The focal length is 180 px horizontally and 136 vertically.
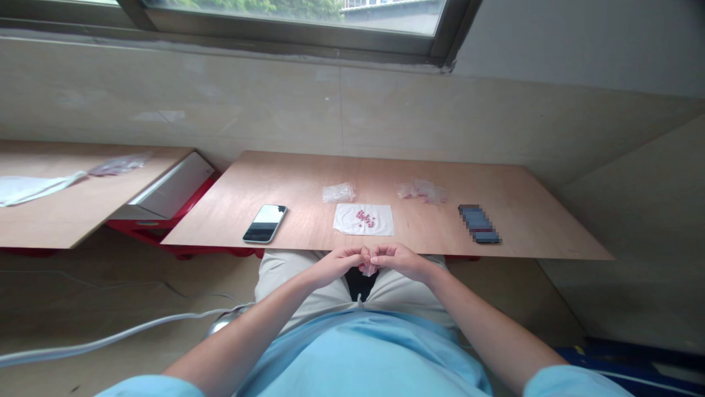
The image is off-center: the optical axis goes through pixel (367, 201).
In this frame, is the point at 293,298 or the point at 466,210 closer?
the point at 293,298

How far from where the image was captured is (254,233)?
0.474m

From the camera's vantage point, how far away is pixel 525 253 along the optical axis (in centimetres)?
50.4

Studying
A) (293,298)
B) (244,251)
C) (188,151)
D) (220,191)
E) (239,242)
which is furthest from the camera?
(244,251)

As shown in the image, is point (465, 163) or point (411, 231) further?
point (465, 163)

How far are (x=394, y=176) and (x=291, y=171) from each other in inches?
15.39

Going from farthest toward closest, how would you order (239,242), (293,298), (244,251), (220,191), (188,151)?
(244,251)
(188,151)
(220,191)
(239,242)
(293,298)

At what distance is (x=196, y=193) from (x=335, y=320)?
32.67 inches

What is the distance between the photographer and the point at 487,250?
0.498 metres

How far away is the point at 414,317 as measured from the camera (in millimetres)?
378

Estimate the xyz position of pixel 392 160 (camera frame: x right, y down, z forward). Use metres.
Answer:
(0.107, -0.235, 0.779)

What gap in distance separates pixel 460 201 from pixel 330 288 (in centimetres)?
52.9

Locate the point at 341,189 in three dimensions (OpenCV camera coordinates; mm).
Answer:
(-88, -51, 605)

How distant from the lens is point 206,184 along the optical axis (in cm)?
78.1

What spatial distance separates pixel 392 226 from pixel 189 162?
83.5 cm

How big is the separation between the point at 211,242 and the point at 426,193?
65.1 centimetres

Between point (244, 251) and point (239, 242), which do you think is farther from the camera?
point (244, 251)

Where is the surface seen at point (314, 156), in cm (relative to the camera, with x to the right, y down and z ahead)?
(-22.3, -25.0, 75.4)

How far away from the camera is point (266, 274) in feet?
1.406

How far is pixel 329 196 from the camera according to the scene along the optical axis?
1.926ft

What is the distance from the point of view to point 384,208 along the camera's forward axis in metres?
0.574

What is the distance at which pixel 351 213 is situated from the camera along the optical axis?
0.552 meters

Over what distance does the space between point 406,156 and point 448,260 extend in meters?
0.828
